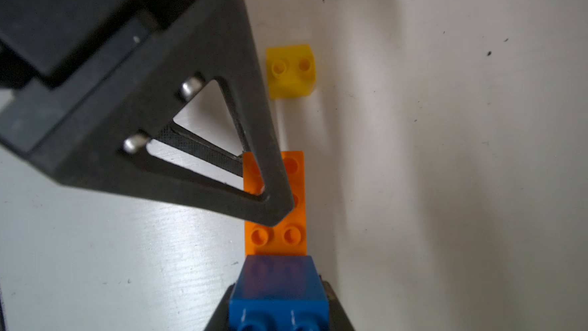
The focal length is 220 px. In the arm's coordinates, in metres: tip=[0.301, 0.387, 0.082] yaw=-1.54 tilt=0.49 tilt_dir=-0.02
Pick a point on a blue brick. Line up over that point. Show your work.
Blue brick: pixel (277, 296)
Spot straight below the gripper: (271, 299)
Error right in the picture ≈ 0.001 m
Error up in the picture ≈ 0.011 m
Picture right, in the arm's axes = (cos(yaw), sin(yaw)) = (cos(-1.54), sin(-1.54)) = (0.031, -1.000)
Picture up, in the arm's axes = (-sin(yaw), cos(yaw)) = (1.000, 0.031)
Move = error right × picture right + error up × picture up = 0.001 × (0.031, -1.000) + 0.011 × (1.000, 0.031) = (0.011, -0.001) m
Goal = tip + move = (0.301, 0.387) + (0.011, -0.001) = (0.312, 0.386) m
Length of the move = √(0.011² + (-0.001)²) = 0.011 m
Lined up before moving (within 0.02 m)? 0.011 < 0.02, so yes
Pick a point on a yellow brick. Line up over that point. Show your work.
Yellow brick: pixel (292, 72)
Spot straight below the gripper: (271, 299)
Error right in the picture ≈ 0.014 m
Error up in the picture ≈ 0.113 m
Picture right, in the arm's axes = (cos(yaw), sin(yaw)) = (cos(-1.54), sin(-1.54)) = (0.031, -1.000)
Picture up, in the arm's axes = (-sin(yaw), cos(yaw)) = (1.000, 0.031)
Move = error right × picture right + error up × picture up = 0.014 × (0.031, -1.000) + 0.113 × (1.000, 0.031) = (0.113, -0.010) m
Goal = tip + move = (0.301, 0.387) + (0.113, -0.010) = (0.414, 0.377) m
Length of the move = √(0.113² + (-0.010)²) = 0.113 m
Lined up before moving (within 0.02 m)? 0.113 ≥ 0.02, so no
